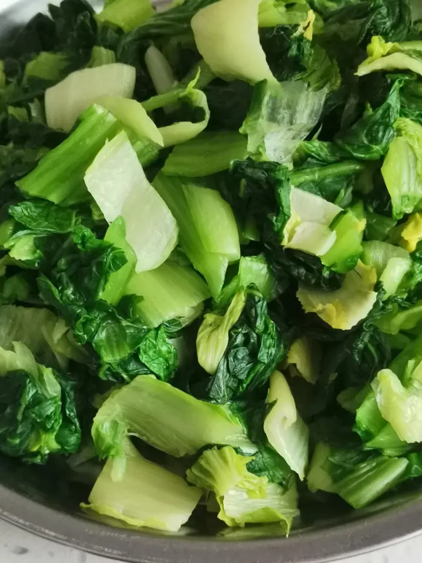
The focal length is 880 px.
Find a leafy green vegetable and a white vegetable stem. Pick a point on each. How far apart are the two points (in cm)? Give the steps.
Leafy green vegetable: pixel (150, 426), depth ≈ 35.0 cm
White vegetable stem: pixel (132, 202), depth ≈ 34.6 cm
Gap in the image plane ≈ 8.9 cm
Depth gap = 35.0 - 34.6 = 0.4 cm
Straight-line distance = sqrt(gap in the image plane^2 + depth gap^2) = sqrt(8.9^2 + 0.4^2) = 8.9 cm
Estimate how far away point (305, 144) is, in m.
0.362
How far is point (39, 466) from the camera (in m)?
0.357
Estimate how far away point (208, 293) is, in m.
0.353
